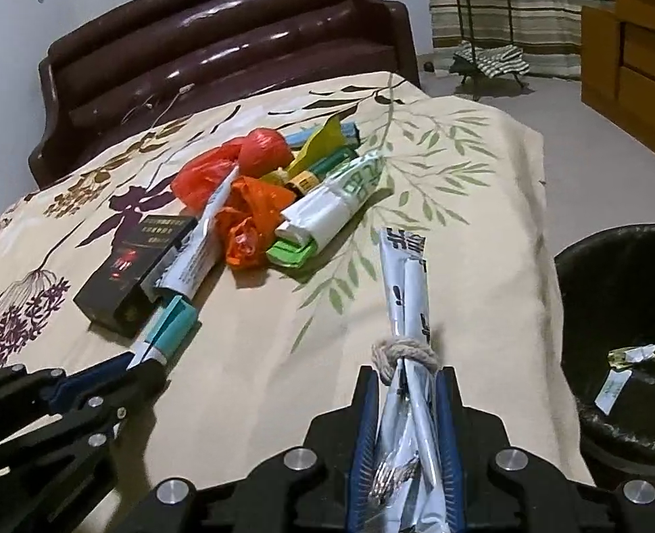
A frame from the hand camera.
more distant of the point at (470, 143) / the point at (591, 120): The point at (591, 120)
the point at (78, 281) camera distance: 1.0 feet
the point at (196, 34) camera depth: 6.4 feet
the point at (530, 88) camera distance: 6.1 feet
